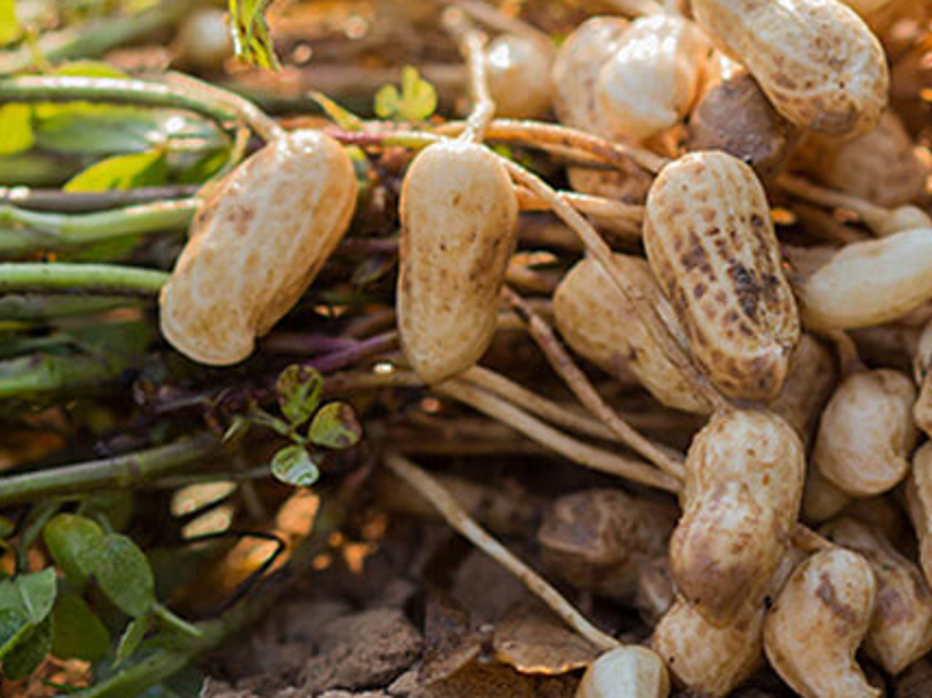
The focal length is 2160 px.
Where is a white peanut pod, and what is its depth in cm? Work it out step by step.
Pixel: (723, 271)
Edge pixels: (686, 155), (765, 400)
Span in the image = sqrt((765 - 686)^2 + (400 - 155)^2) = 257 px
True span: about 3.5 cm
Distance from the camera = focal length * true span / span in the image = 2160 * 3.5 / 257 = 29.4 cm
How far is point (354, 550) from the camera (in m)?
0.35
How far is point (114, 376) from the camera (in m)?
0.33
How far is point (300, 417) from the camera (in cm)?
31.0
